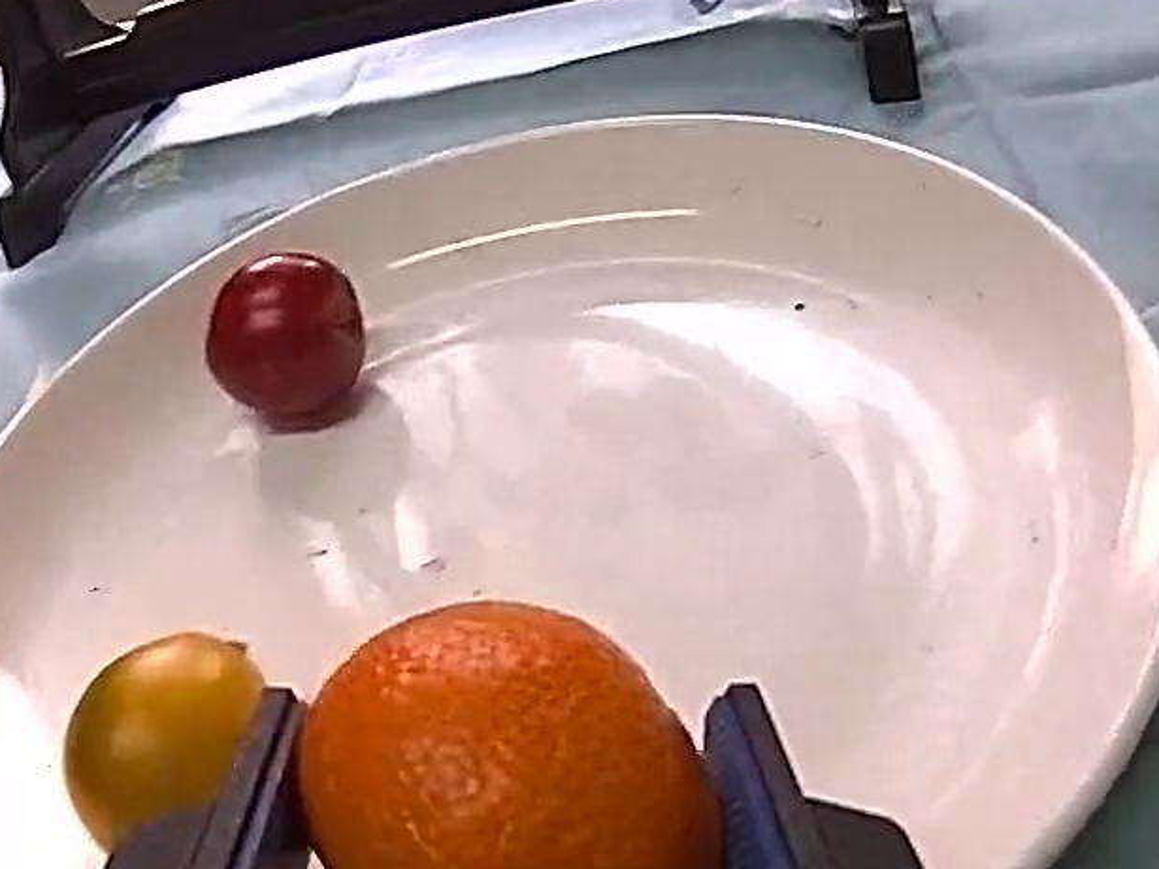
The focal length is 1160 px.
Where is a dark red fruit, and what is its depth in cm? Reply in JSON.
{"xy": [287, 330], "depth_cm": 26.9}
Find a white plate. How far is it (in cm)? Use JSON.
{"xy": [790, 408], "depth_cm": 24.6}
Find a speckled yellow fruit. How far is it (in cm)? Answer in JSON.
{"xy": [151, 739], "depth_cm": 17.4}
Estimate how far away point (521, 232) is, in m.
0.307
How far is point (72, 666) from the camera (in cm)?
23.5
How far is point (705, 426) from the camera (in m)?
0.248
